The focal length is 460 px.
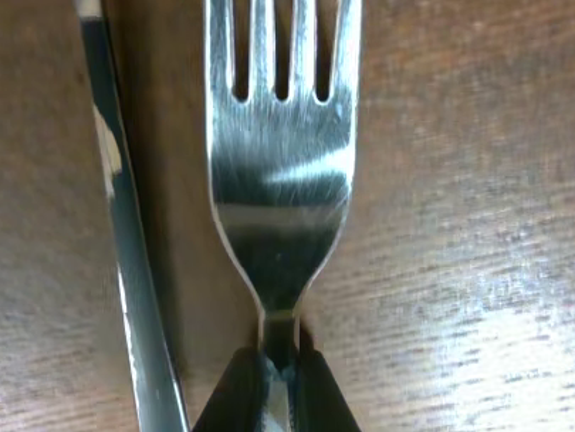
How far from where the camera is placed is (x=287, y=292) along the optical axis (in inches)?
3.53

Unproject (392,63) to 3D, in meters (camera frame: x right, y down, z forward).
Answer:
(0.018, -0.027, 0.080)

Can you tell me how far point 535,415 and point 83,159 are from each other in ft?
0.357

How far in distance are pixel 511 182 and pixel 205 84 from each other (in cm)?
5.9

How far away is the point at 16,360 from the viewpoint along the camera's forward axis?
99 millimetres

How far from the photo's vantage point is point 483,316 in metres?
0.095

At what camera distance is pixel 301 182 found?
3.34 inches

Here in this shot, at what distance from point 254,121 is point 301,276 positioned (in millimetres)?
31

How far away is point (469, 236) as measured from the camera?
0.296 ft

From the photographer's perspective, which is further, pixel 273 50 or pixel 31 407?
pixel 31 407

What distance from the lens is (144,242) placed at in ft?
0.296

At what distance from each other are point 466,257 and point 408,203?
1.6 centimetres

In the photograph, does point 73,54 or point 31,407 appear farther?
point 31,407

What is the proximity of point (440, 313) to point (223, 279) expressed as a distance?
0.045 meters

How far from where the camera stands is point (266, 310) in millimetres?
90

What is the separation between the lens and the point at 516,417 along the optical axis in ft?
0.337

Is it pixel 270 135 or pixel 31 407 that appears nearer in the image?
pixel 270 135

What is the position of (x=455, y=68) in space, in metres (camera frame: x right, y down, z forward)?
(0.029, -0.026, 0.081)

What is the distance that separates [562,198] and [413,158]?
0.097ft

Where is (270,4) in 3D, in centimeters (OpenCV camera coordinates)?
(-0.3, -3.6, 7.6)

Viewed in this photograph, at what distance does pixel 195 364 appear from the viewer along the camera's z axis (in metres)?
0.099
